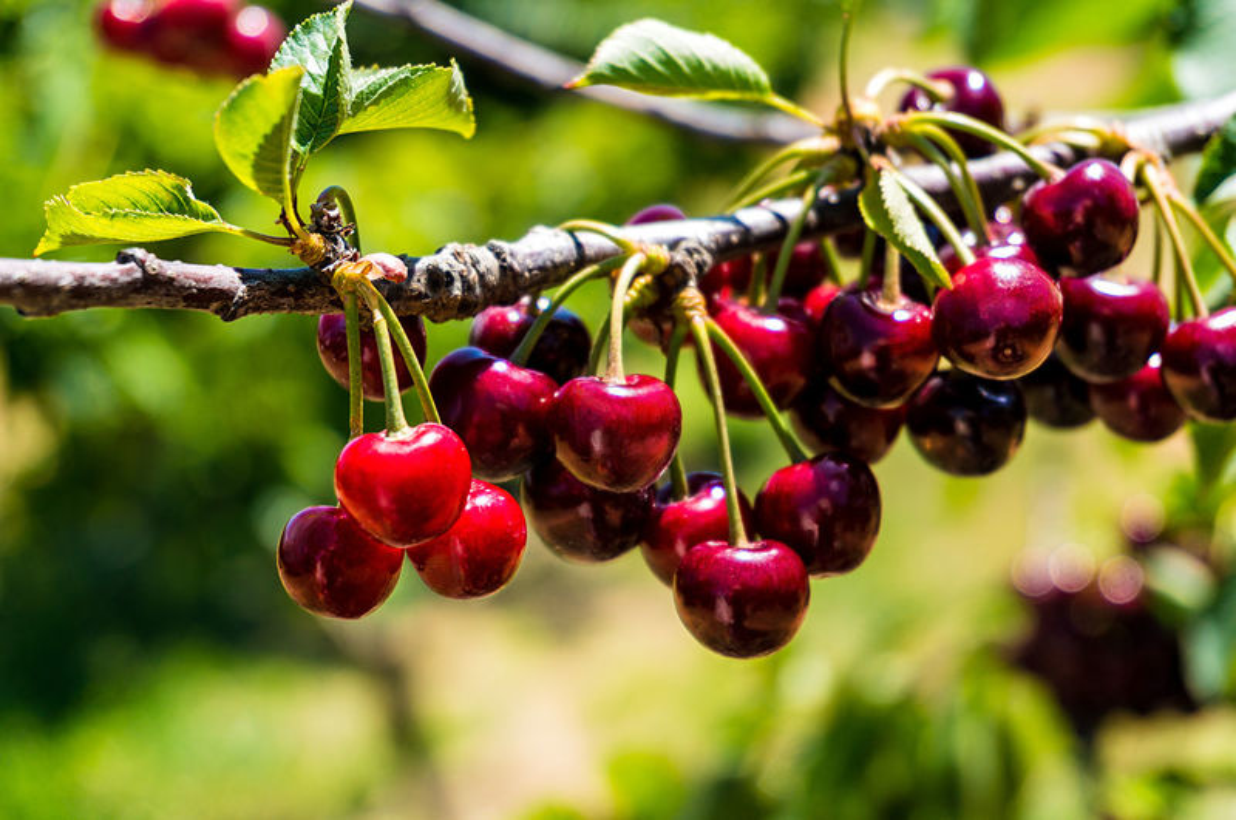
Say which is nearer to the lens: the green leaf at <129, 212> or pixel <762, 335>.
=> the green leaf at <129, 212>
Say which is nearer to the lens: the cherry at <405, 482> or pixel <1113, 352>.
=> the cherry at <405, 482>
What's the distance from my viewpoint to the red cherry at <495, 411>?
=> 30.0 cm
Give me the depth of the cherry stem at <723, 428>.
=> 30.7 cm
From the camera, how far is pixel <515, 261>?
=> 30.5 cm
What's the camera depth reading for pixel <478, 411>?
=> 29.9 cm
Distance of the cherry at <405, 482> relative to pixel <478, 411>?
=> 3.2 cm
